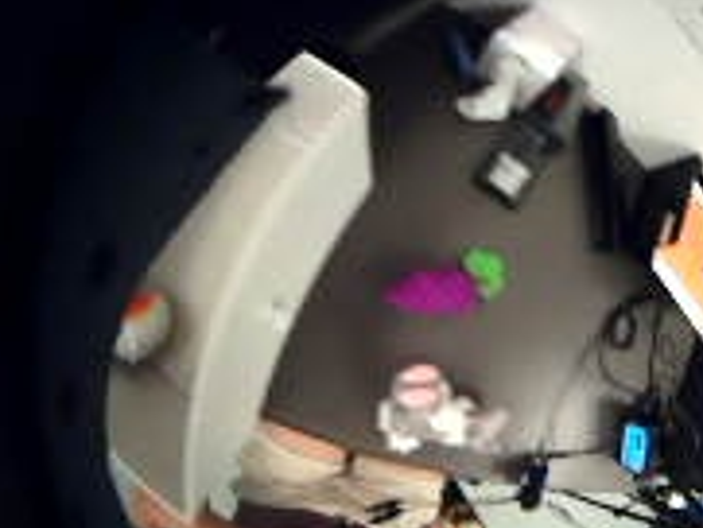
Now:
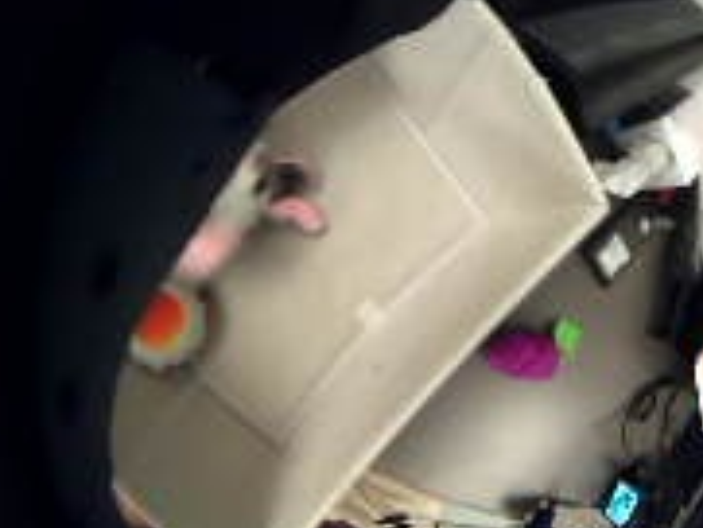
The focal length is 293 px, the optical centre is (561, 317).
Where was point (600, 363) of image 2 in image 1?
[543, 293]
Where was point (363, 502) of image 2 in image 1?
[359, 498]
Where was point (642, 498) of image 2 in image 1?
[651, 435]
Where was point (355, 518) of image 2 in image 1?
[356, 516]
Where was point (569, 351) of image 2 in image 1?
[493, 283]
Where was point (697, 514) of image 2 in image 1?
out of view
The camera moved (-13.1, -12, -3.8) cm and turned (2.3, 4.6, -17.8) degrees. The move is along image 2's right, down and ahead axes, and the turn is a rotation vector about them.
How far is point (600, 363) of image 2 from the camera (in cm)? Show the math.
Same point in image 1: (543, 293)
Lens distortion: small
Without the rotation = (543, 293) rotated by (-2.3, -4.6, 17.8) degrees = (526, 296)
Shift in x = 526 − 600 = -74 px
Pixels from centre = 526 − 561 = -35 px
Depth = (focal length × move right − pixels from centre × move ahead) ÷ shift = (293 × (-13.1) − (-35) × (-3.8)) ÷ (-74) = (-3838.3 − 133) ÷ (-74) = -3971.3 ÷ (-74) = 53.7 cm
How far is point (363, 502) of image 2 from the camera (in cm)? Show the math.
Same point in image 1: (359, 498)
Lens distortion: too large to triangulate
Estimated depth ≈ 40.4 cm
